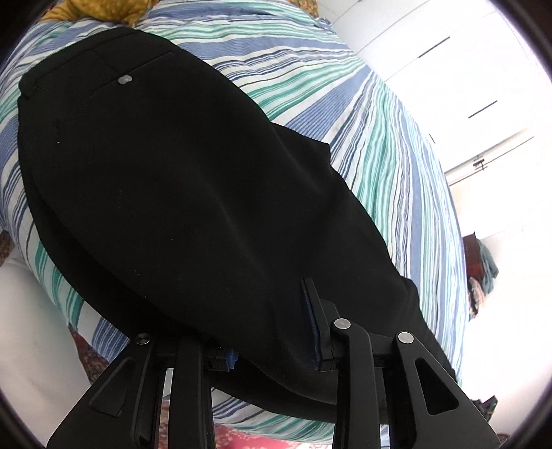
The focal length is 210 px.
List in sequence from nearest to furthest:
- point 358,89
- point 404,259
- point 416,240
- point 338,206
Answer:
point 338,206
point 404,259
point 416,240
point 358,89

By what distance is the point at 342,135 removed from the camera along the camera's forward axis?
1.097 feet

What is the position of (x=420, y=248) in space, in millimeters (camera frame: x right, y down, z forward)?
(321, 43, 384)

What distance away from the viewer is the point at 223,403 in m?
0.107

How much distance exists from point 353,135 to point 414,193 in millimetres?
252

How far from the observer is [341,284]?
18.7 cm

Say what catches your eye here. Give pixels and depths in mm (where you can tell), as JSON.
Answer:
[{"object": "striped bed cover", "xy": [362, 131], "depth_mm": 395}, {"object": "yellow patterned cloth", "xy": [103, 10]}, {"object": "grey back-pocket button", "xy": [124, 79]}]

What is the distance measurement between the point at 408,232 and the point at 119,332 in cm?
45.9

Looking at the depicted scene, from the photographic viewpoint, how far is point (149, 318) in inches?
3.49

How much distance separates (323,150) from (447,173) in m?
2.745

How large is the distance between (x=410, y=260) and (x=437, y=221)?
0.342 meters

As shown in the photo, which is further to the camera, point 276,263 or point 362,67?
point 362,67

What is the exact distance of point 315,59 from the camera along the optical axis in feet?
1.372

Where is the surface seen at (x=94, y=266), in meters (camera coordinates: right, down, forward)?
(-0.092, 0.020, 0.080)

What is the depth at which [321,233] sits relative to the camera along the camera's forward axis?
0.635ft

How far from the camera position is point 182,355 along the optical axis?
55 millimetres

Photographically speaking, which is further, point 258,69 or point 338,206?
point 258,69

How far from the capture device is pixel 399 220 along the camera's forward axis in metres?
0.360
